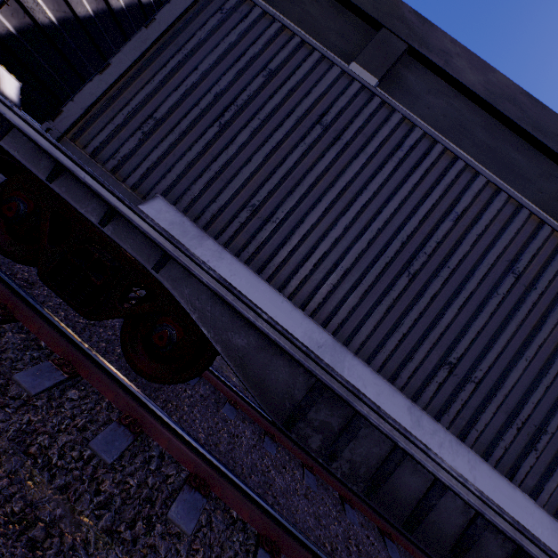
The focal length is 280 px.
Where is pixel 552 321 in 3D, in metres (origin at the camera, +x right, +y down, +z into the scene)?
(2.75, 0.43, 2.86)

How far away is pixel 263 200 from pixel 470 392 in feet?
9.15

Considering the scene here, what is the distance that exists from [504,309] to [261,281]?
2.48m

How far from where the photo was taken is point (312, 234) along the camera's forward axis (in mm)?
2943

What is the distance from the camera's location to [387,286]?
2892 mm

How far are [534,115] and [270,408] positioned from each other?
10775 mm

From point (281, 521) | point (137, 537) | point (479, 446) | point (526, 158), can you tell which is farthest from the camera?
point (526, 158)

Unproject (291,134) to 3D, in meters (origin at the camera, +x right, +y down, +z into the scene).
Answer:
(0.13, -1.55, 3.06)

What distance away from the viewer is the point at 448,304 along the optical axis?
9.41 feet

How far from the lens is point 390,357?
2805 mm

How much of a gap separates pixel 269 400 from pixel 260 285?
3.53ft

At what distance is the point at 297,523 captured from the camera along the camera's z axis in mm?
3002

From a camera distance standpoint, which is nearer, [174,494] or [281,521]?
[174,494]

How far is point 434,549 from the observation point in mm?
2525

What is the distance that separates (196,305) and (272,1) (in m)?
10.4

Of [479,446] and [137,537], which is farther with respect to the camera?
[479,446]

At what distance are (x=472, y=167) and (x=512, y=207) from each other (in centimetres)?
60

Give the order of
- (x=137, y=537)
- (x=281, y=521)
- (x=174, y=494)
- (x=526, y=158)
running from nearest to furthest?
(x=137, y=537)
(x=174, y=494)
(x=281, y=521)
(x=526, y=158)

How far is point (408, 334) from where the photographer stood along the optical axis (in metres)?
2.84

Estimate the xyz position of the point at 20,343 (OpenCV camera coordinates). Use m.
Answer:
(-2.22, 0.56, 2.44)

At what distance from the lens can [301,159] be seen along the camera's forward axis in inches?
119

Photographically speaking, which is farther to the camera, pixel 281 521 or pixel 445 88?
pixel 445 88

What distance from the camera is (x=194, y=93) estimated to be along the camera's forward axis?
3.10 m
